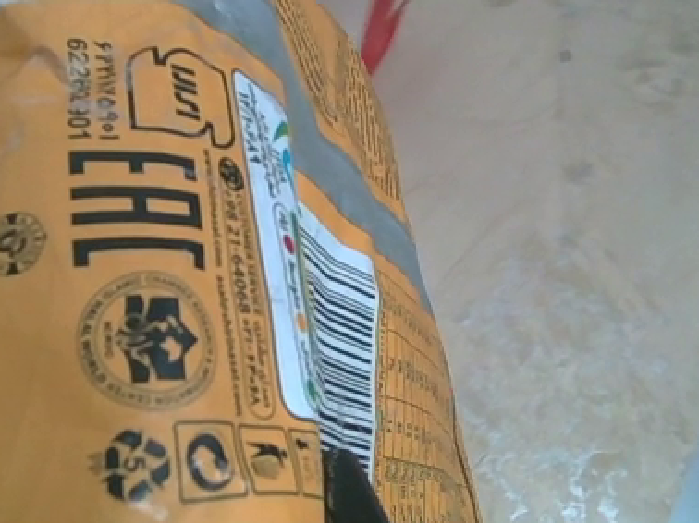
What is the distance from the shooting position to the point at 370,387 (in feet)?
0.386

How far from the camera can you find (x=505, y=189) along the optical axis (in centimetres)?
43.1

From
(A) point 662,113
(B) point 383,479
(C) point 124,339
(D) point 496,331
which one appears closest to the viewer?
(C) point 124,339

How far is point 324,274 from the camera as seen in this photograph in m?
0.109

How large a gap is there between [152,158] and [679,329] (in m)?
0.397

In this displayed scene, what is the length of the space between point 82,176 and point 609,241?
40.5 centimetres

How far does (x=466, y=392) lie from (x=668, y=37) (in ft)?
1.160

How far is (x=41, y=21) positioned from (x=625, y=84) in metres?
0.503

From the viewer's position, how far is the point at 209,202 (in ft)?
0.232

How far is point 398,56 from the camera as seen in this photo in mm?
469

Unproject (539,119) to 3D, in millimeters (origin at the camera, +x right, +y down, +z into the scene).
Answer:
(122, -92, 468)

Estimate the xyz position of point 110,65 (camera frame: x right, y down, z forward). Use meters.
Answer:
(-0.024, -0.019, 0.069)

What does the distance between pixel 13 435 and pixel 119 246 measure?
1.8cm

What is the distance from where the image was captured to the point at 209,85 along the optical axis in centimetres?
7.7

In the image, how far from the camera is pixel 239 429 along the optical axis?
6.5 cm

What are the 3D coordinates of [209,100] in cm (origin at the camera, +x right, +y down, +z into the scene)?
(-1.5, -1.7, 7.6)

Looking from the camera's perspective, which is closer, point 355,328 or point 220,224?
point 220,224

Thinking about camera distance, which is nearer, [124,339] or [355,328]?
[124,339]

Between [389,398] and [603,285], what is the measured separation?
0.317 meters

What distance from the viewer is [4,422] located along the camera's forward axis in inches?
2.32

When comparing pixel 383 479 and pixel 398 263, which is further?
pixel 398 263

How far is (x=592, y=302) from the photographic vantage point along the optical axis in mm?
403

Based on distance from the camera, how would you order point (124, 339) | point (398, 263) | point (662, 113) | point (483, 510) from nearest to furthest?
1. point (124, 339)
2. point (398, 263)
3. point (483, 510)
4. point (662, 113)
